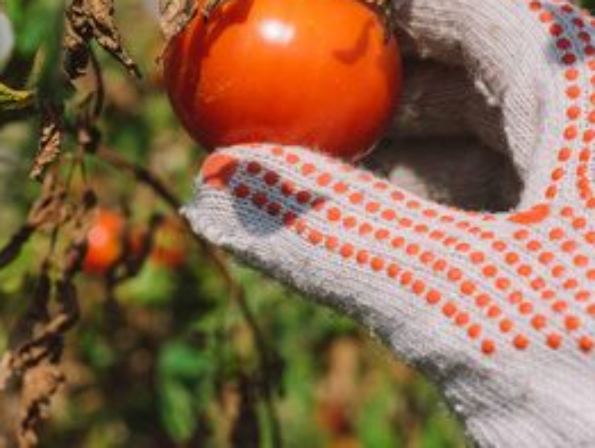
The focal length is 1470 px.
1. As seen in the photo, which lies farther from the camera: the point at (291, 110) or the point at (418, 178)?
point at (418, 178)
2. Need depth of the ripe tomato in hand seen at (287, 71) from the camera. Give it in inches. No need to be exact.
17
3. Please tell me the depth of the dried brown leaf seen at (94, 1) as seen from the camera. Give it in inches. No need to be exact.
16
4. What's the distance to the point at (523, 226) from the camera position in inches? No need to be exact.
18
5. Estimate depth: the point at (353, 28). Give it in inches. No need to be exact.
18
